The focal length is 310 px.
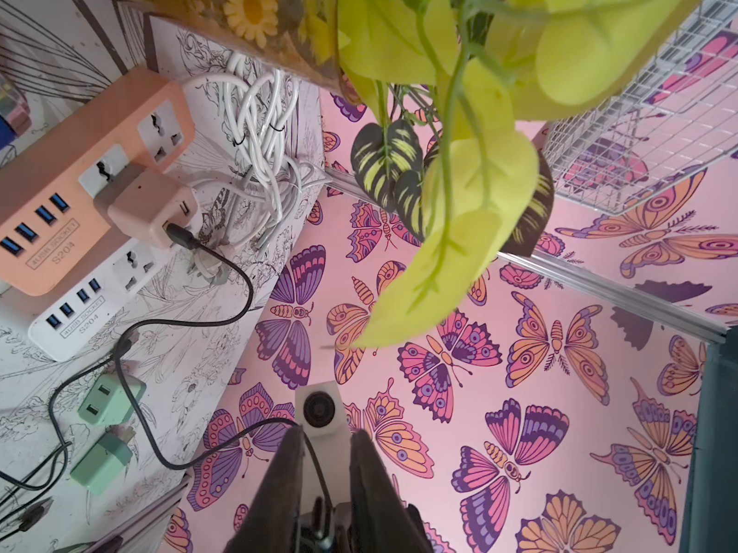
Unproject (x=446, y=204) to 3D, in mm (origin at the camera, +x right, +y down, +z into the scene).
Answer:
(18, -17, 80)

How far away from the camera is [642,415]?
737mm

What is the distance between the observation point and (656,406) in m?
0.74

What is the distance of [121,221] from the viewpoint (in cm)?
17.6

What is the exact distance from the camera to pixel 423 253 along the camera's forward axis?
0.280ft

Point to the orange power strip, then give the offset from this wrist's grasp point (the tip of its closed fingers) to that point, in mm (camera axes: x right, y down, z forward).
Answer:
(45, 210), offset (-170, -84, 57)

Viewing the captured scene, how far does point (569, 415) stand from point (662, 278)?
1.054ft

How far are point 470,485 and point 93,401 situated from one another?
678 millimetres

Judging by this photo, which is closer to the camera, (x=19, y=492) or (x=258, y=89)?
(x=19, y=492)

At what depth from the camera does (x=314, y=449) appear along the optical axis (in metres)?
0.09

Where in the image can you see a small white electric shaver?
[318,409]

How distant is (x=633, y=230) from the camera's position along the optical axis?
24.71 inches

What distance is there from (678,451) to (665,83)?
2.267 feet

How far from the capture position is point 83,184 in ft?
0.54

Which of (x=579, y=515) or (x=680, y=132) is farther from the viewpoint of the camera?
(x=579, y=515)

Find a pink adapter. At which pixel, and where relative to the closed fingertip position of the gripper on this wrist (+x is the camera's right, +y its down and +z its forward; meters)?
(151, 210), offset (-0.122, -0.087, 0.080)

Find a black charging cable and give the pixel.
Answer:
(233,268)

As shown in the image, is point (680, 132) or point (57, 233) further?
point (680, 132)

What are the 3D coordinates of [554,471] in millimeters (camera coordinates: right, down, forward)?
(370, 370, 692)

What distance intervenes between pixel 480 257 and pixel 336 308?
2.248ft

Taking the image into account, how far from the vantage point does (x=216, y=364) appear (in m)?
0.54
